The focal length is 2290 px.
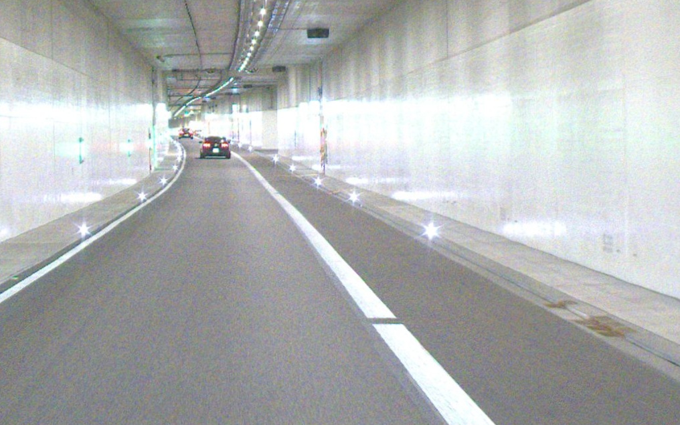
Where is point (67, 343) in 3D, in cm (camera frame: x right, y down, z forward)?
(-206, 98, 1729)

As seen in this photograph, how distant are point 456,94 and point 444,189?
4.07m

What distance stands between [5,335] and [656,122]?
789cm

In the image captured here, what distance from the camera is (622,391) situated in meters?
14.4

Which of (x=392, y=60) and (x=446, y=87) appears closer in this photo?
(x=446, y=87)

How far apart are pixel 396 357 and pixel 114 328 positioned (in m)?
3.39

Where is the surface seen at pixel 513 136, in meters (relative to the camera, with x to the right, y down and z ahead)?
(2.70, -1.18, 36.04)

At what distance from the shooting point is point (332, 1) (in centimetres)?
5783

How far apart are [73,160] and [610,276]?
19484 mm

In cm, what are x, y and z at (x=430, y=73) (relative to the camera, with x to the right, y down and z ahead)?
(208, -317, 5266)

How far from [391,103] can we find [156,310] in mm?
47835

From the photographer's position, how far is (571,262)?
92.3ft

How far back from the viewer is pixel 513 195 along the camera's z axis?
1428 inches

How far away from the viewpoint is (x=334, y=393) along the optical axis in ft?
46.2

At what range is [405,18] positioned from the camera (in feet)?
203

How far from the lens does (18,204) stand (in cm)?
3342

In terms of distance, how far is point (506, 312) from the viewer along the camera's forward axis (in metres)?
20.8

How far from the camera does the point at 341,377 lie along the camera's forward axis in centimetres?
1489

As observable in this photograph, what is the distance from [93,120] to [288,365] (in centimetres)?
3365
